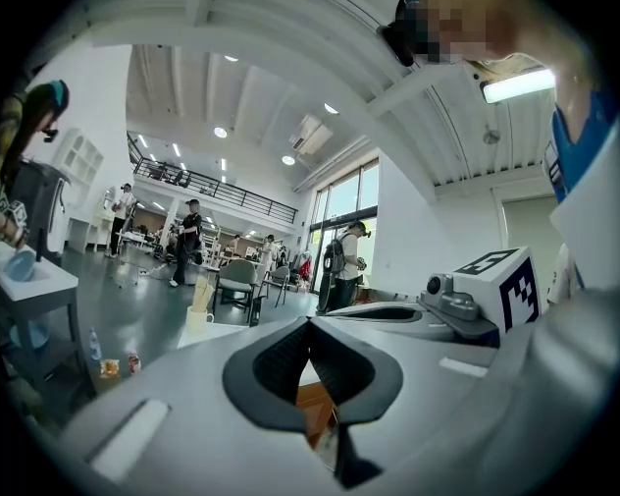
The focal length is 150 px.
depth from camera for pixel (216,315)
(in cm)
160.5 centimetres
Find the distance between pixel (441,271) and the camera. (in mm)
1875 millimetres
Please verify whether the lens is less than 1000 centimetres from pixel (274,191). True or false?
True
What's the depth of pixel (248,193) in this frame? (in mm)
6148 millimetres
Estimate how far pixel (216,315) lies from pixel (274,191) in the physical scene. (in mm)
6335 millimetres
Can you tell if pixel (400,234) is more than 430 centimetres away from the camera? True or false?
False
